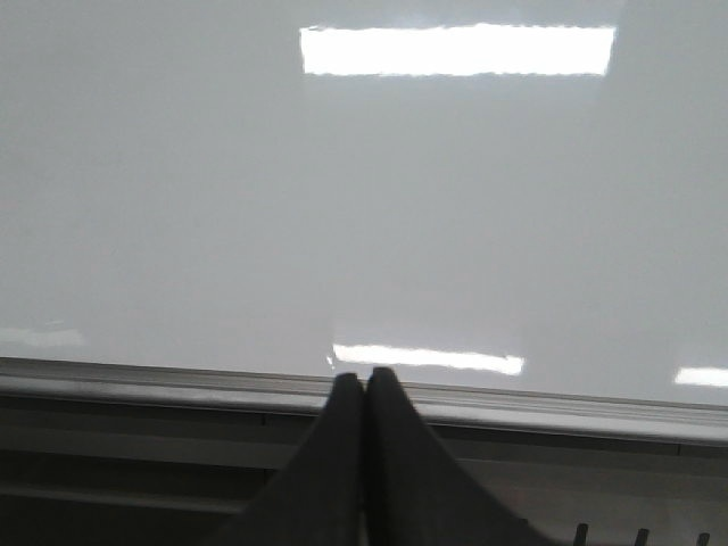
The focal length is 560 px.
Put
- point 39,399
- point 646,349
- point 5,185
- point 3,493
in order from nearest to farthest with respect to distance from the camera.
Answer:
point 646,349 → point 39,399 → point 5,185 → point 3,493

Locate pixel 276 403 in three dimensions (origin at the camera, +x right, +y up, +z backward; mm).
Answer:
(-51, -79, -311)

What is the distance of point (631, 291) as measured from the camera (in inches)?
12.34

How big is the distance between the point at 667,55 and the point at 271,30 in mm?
231

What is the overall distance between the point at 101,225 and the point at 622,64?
322 mm

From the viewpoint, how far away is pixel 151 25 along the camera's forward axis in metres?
0.348

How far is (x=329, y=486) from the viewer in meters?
0.073

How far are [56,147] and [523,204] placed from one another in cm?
29.0

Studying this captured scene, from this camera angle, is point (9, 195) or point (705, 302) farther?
point (9, 195)

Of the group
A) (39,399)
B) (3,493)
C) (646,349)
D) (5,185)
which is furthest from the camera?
(3,493)

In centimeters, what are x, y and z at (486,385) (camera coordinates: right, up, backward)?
(6.6, -6.9, -31.3)

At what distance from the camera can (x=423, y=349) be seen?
316mm

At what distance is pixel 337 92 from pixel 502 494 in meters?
0.279

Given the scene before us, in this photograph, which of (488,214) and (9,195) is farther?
(9,195)

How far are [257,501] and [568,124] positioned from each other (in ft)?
0.993

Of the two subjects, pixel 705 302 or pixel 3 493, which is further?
pixel 3 493

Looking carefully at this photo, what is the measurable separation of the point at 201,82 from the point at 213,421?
0.676 feet

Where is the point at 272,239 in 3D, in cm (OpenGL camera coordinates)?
(-5.7, 1.3, -33.1)

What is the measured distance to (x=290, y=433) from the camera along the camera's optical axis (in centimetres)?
33.8

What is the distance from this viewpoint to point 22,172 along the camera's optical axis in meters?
0.355

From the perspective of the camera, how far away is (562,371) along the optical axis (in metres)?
0.310

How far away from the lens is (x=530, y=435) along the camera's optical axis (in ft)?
1.055

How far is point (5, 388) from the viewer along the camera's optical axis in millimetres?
321
